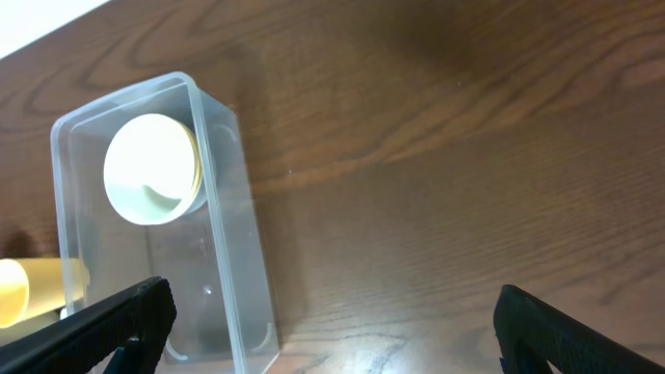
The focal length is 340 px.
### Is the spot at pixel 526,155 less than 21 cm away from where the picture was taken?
nope

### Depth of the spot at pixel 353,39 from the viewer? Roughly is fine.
Somewhere near 37 cm.

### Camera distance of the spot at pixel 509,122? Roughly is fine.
Looks like 33 cm.

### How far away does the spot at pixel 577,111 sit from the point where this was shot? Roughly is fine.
Its depth is about 31 cm.

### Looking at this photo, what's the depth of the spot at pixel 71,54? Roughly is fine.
Its depth is about 49 cm.

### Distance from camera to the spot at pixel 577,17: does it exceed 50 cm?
nope

